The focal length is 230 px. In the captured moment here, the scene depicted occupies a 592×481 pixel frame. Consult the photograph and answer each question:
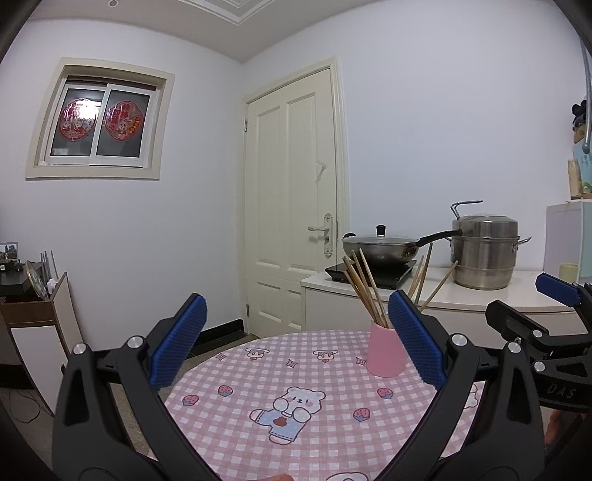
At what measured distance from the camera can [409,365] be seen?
14.24 inches

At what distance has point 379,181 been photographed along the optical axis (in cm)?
110.4

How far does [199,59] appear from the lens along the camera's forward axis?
1.431 m

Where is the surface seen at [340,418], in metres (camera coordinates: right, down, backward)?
(0.064, 0.283, -0.248)

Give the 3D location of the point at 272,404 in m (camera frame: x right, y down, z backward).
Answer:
(-0.041, 0.281, -0.283)

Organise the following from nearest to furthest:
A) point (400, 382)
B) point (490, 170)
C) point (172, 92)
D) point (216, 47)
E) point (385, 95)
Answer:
point (400, 382), point (490, 170), point (385, 95), point (172, 92), point (216, 47)

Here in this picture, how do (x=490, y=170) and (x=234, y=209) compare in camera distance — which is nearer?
(x=490, y=170)

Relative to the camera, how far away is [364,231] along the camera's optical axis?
1.170m

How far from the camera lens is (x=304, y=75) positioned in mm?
1353

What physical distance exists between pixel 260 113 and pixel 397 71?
3.588 feet

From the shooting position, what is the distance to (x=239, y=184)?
5.845 ft

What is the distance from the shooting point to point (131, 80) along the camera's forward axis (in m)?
1.084

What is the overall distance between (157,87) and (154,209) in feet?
3.191

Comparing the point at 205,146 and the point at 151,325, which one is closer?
the point at 151,325

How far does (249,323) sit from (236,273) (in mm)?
454

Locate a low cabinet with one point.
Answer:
(33, 326)

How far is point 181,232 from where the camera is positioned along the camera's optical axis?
4.837 feet

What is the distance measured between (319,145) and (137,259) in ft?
4.521
